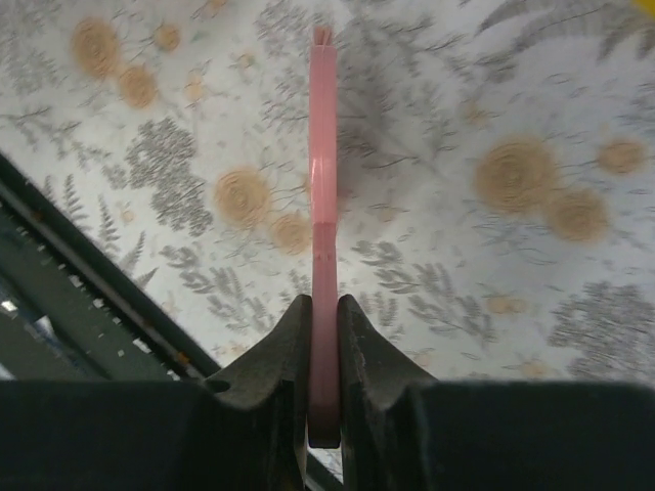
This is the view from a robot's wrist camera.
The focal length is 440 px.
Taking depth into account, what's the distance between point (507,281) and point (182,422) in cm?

Point (507,281) and point (182,422) sit about 26.4 cm from each other.

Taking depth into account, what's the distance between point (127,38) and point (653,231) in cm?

Point (127,38) and point (653,231) sit about 34.7 cm from each other.

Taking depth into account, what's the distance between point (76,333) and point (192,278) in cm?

Point (76,333) and point (192,278) sit about 12.1 cm from each other.

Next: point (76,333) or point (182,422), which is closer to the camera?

For point (76,333) versus point (182,422), closer to the camera is point (182,422).

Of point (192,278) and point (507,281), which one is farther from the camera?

Between point (507,281) and point (192,278), the greater distance from the camera belongs to point (192,278).

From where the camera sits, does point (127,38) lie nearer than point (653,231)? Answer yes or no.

no

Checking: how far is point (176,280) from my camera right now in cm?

By my estimate, point (176,280) is 32.4 cm from the camera.

